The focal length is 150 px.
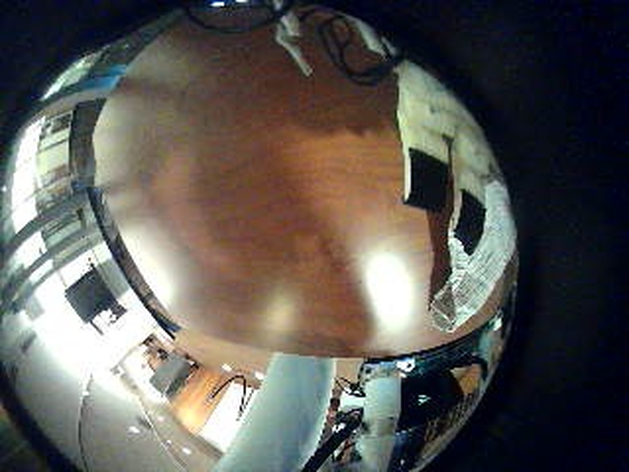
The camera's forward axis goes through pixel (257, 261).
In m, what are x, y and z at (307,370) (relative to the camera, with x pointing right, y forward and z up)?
(0.317, 0.740, -0.668)

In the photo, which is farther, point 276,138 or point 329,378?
point 329,378

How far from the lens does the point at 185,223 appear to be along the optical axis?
15.6cm

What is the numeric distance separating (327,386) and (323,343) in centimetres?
87.1

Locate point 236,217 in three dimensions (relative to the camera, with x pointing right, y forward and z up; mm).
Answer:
(-17, 127, 39)

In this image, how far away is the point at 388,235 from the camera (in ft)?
0.27

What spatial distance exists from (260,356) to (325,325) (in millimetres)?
2280

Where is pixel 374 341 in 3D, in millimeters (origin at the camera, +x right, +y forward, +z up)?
(142, 131, -96)

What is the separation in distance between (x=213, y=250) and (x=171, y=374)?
622.8 cm

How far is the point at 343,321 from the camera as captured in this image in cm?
13.6

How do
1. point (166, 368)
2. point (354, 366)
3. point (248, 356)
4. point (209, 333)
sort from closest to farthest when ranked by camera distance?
point (209, 333) < point (354, 366) < point (248, 356) < point (166, 368)

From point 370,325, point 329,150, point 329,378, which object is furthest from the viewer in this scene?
point 329,378

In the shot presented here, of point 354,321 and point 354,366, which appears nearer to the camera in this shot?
point 354,321

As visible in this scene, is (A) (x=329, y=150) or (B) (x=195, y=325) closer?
(A) (x=329, y=150)

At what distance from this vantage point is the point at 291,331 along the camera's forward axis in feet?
0.58

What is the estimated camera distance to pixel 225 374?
3.71 m

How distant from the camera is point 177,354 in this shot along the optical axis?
464.4 cm

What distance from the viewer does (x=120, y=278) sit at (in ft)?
1.72

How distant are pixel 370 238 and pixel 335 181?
0.158 ft

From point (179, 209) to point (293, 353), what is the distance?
256 millimetres

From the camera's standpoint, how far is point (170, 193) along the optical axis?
14.4 cm

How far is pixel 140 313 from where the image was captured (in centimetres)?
67.6

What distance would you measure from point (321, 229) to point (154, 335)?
783.2cm
